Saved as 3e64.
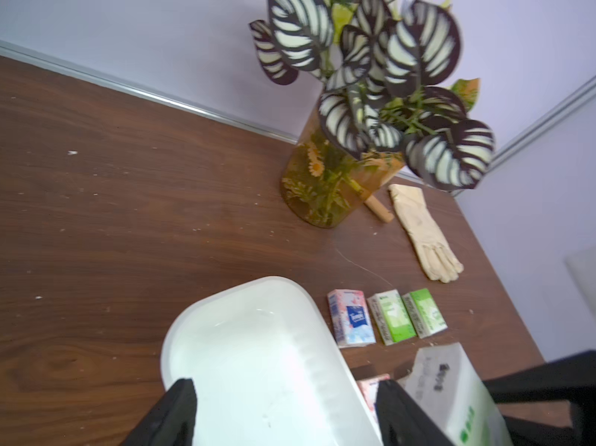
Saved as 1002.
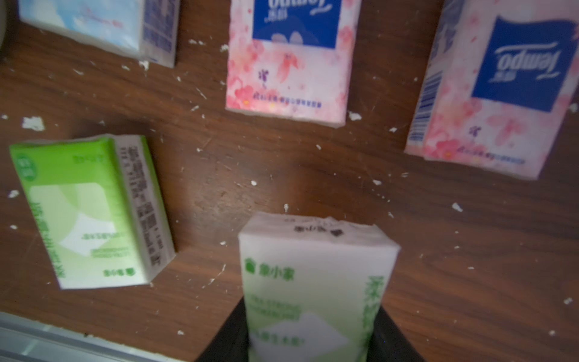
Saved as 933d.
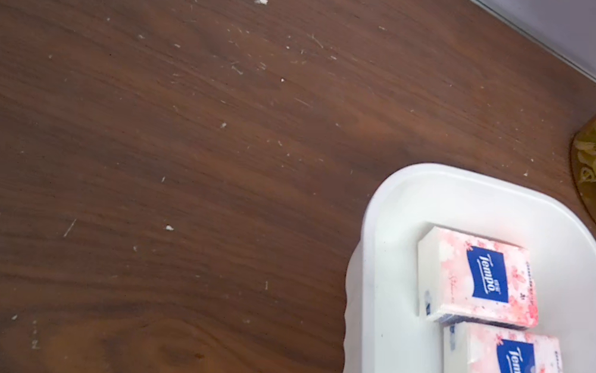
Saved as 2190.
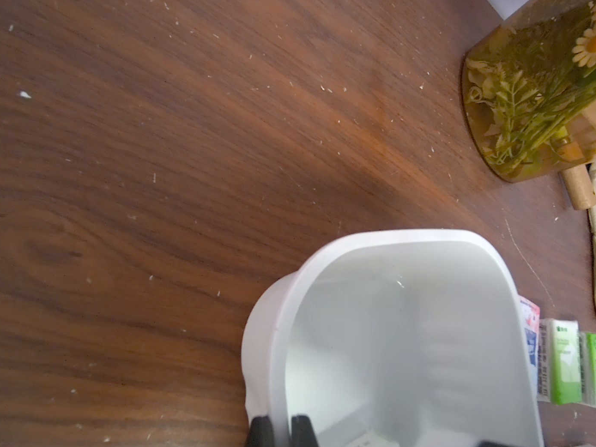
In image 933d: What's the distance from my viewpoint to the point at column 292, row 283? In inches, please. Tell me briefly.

Close to 9.2 inches.

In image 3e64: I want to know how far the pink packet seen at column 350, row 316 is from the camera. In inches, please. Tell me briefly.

About 13.8 inches from the camera.

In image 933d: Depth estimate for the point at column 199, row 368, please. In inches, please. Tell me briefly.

I'd say 8.0 inches.

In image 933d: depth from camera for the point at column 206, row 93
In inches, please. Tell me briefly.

Somewhere near 11.1 inches.

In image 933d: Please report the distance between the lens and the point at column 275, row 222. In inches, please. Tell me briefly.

Close to 9.8 inches.

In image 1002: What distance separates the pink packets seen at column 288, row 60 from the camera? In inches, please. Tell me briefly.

Somewhere near 3.4 inches.

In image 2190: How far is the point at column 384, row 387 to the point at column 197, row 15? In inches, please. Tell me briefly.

Around 9.4 inches, point to point.

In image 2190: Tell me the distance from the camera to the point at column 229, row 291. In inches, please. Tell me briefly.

Maybe 5.9 inches.

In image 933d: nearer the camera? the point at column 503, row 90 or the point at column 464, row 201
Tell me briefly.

That would be the point at column 464, row 201.

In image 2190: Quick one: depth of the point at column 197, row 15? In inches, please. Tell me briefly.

Around 6.9 inches.

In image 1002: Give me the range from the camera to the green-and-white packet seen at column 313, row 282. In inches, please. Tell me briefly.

I'd say 2.7 inches.

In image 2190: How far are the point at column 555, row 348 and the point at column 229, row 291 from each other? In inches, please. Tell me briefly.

I'd say 12.3 inches.

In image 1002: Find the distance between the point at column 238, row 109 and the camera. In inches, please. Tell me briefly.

Depth: 3.6 inches.

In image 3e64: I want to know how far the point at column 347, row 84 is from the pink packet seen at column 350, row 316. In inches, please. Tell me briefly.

I'd say 10.7 inches.

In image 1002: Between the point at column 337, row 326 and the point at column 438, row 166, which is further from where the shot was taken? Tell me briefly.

The point at column 438, row 166, by depth.

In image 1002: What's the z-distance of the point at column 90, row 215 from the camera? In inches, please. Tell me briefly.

4.1 inches from the camera.

